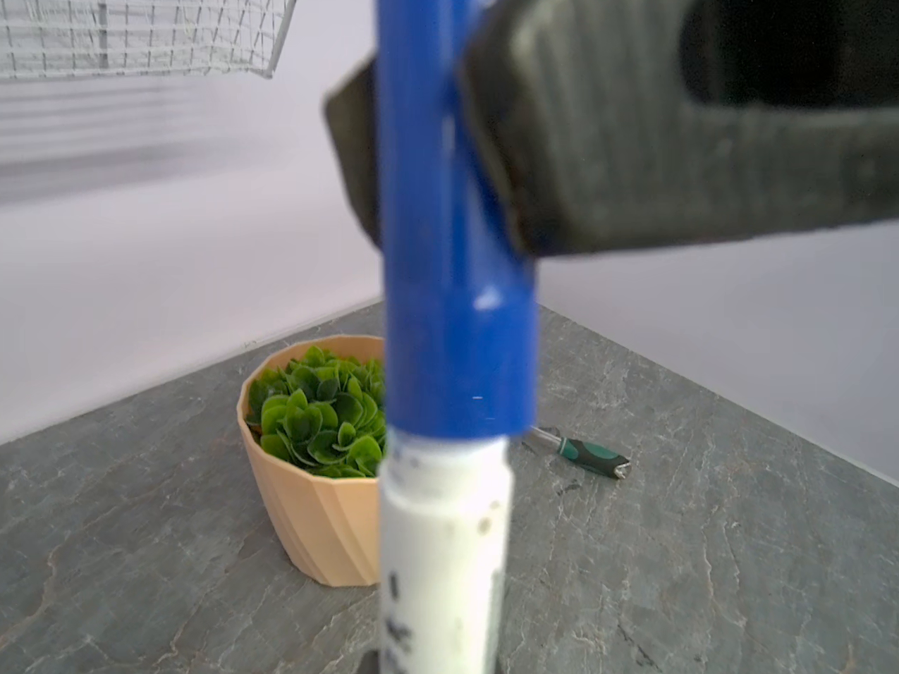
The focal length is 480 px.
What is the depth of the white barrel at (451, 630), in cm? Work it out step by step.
Actual size ≈ 1.2 cm
Edge pixels: (380, 626), (495, 634)
Apparent size = √((495 - 380)² + (634 - 626)²) = 115 px
Depth = focal length · actual size / apparent size = 480 · 1.2 / 115 = 5.0 cm
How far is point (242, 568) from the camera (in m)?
0.34
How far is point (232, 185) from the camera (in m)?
0.48
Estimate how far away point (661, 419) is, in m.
0.51
